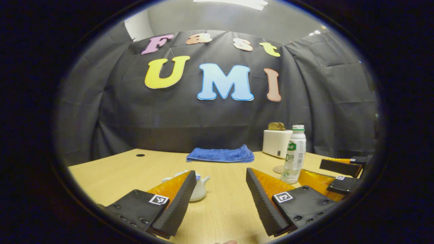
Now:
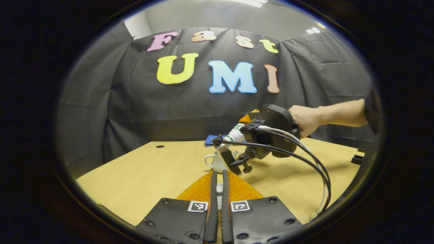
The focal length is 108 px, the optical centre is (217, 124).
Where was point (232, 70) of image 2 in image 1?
[226, 74]
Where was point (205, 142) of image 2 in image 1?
[188, 156]
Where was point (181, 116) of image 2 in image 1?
[165, 124]
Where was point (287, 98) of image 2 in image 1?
[290, 108]
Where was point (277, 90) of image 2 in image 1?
[278, 98]
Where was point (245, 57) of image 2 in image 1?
[243, 60]
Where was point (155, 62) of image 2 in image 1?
[146, 65]
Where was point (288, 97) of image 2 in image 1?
[291, 107]
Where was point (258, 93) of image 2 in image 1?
[256, 101]
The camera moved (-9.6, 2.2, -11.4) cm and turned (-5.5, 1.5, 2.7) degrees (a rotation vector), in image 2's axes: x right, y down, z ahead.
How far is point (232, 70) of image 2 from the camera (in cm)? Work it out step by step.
Match in image 1: (226, 74)
Lens distortion: too large to triangulate
Estimated depth ≈ 76.3 cm
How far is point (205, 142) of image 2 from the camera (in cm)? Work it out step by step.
Match in image 1: (188, 156)
Lens distortion: too large to triangulate
Estimated depth ≈ 67.1 cm
